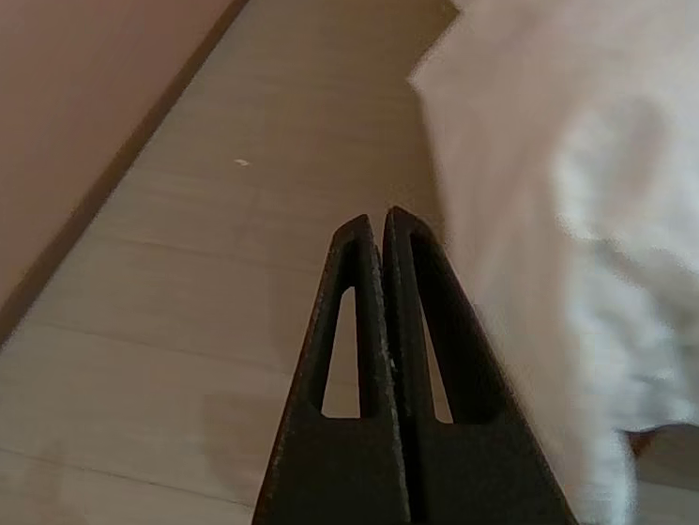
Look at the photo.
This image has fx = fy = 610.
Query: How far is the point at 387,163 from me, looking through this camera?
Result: Estimated at 120.0 cm.
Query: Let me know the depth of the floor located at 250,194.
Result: 111.2 cm, roughly.
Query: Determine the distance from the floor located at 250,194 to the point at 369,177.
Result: Best guess: 22.8 cm.
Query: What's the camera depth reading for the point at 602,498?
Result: Maybe 46.3 cm.
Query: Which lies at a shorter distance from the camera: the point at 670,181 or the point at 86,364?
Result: The point at 670,181 is closest.
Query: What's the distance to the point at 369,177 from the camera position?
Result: About 116.9 cm from the camera.
